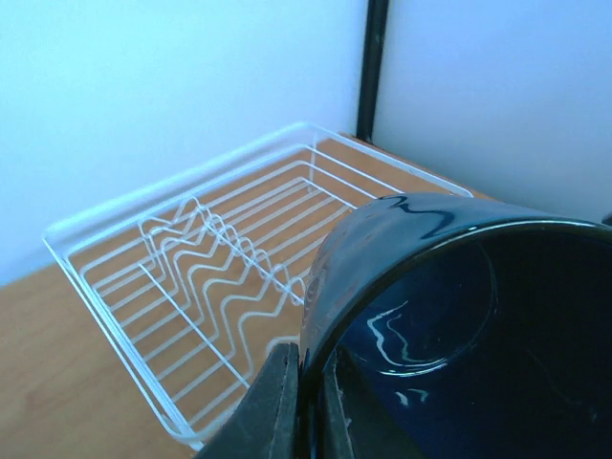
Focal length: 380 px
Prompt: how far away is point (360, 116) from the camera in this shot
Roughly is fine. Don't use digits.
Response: eighty-five centimetres

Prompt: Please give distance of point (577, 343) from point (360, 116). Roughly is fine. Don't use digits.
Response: seventy-nine centimetres

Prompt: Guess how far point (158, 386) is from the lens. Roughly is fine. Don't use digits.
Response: thirty-eight centimetres

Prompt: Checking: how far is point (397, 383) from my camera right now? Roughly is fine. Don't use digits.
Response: fifteen centimetres

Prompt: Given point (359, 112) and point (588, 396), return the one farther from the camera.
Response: point (359, 112)

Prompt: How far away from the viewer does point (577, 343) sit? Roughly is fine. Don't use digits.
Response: twelve centimetres

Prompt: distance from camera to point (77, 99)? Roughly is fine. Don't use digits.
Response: forty-six centimetres

